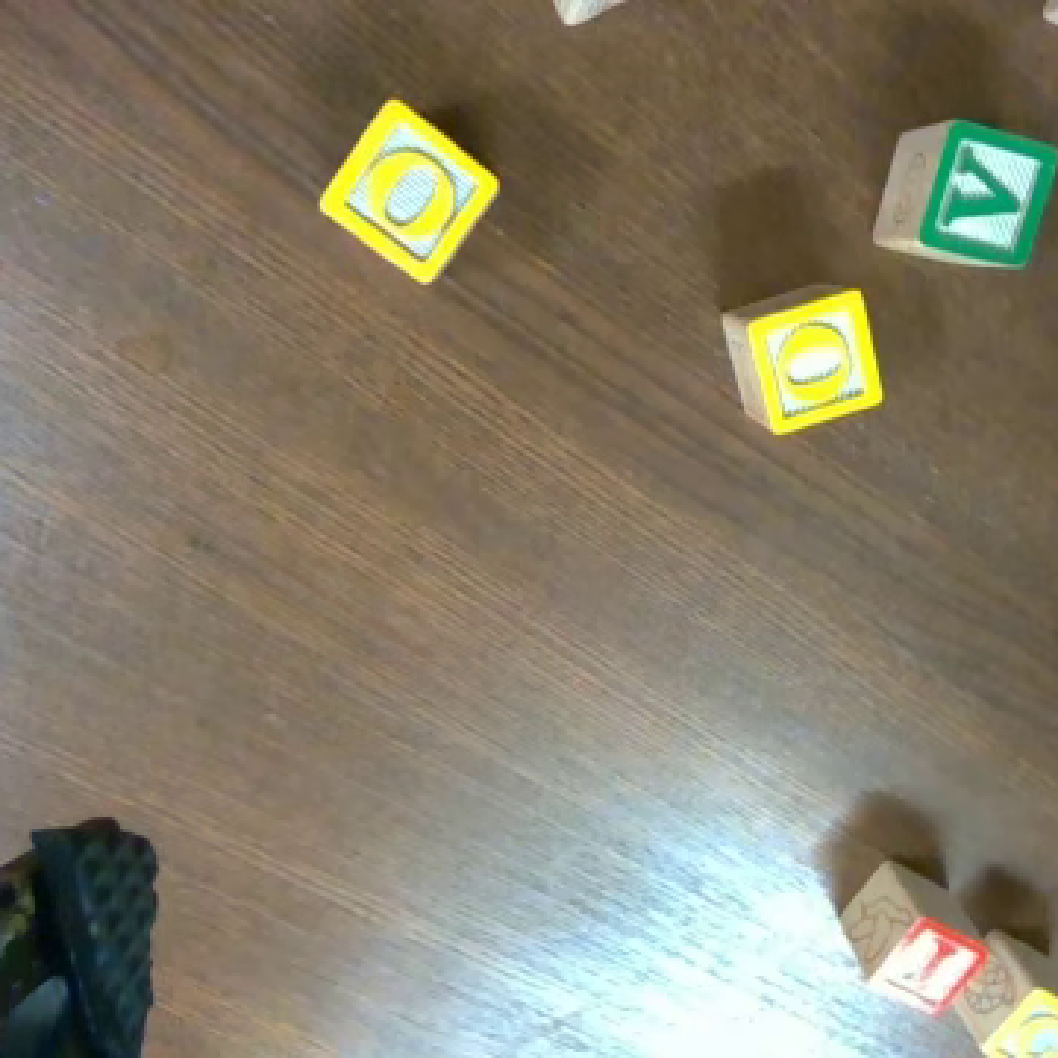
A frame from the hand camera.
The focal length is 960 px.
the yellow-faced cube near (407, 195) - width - 3.1 cm
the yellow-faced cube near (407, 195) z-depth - 21.9 cm
